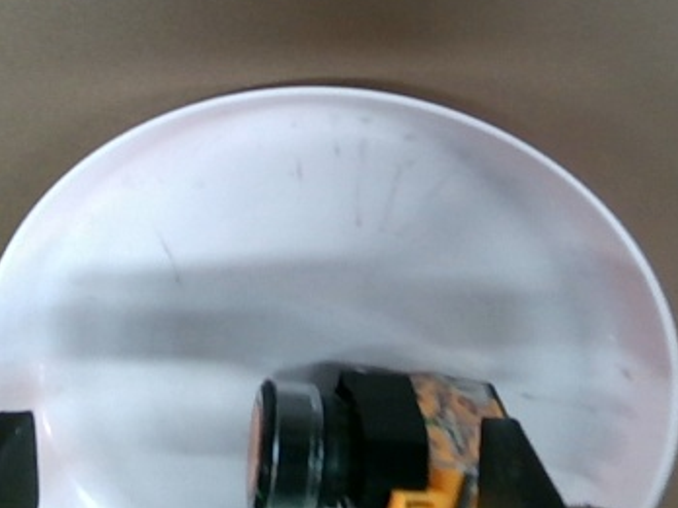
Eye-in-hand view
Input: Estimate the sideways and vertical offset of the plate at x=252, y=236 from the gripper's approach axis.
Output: left by 0.5 centimeters, up by 3.5 centimeters
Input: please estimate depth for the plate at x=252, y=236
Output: 20.0 centimeters
